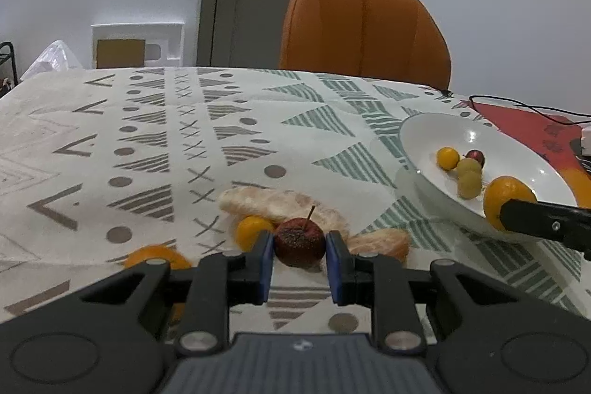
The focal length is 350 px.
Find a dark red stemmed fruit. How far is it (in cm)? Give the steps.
Pixel: (298, 239)
Edges: (299, 217), (300, 267)
Apparent size = √((300 - 299)² + (267 - 217)²) = 50 px
Physical size ≈ 2.1 cm
Depth = focal length × physical size / apparent size = 350 × 2.1 / 50 = 14.7 cm
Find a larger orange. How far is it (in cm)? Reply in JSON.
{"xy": [504, 189], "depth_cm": 18.6}
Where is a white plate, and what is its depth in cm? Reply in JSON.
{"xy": [422, 133], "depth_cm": 35.1}
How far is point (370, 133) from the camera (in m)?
0.383
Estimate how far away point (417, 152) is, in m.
0.329
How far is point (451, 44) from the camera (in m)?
1.208
